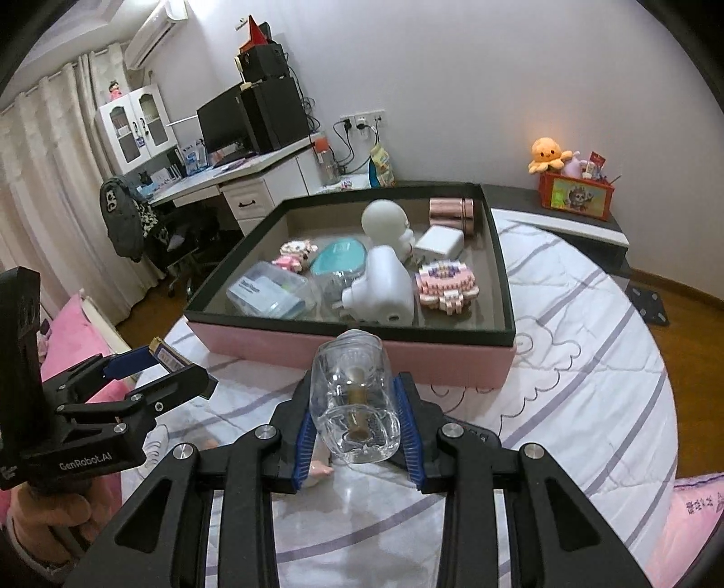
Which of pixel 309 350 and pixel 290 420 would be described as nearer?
pixel 290 420

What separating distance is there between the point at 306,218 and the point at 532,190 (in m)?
1.152

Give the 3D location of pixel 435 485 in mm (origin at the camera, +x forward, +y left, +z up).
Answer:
(62, -21, -47)

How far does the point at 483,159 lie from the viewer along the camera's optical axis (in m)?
1.053

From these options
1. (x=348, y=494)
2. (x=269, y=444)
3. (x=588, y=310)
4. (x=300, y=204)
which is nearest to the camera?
(x=269, y=444)

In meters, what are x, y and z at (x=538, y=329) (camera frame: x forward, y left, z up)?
(0.194, -0.150, -0.016)

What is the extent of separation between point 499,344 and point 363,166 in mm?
1420

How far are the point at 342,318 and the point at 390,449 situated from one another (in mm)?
165

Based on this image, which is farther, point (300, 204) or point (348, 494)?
point (300, 204)

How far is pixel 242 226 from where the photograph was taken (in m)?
1.264

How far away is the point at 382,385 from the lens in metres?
0.099

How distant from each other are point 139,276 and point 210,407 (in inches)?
98.99

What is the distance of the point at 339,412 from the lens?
3.48 inches

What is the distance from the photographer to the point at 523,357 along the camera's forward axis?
0.598ft

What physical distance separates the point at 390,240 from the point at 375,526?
0.785 ft

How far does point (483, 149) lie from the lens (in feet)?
3.342

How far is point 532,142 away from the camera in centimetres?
87.6

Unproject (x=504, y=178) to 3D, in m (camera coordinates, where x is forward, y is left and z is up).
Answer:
(1.065, -0.690, 0.615)

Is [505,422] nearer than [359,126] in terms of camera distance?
Yes

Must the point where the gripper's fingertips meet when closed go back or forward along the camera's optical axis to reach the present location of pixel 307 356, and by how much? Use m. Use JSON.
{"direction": "forward", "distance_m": 0.078}

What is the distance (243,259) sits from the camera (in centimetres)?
30.9

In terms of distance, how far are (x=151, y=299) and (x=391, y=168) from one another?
214.5 centimetres

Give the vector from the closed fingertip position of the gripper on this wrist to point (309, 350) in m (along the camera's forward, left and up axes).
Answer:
(0.071, 0.035, 0.007)

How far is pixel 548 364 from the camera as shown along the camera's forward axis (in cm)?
17.1

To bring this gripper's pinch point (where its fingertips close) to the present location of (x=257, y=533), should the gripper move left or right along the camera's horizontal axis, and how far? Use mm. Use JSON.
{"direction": "left", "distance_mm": 21}

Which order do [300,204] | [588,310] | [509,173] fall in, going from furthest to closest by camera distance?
[509,173] → [300,204] → [588,310]

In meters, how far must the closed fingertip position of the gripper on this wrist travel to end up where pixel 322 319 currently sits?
0.136
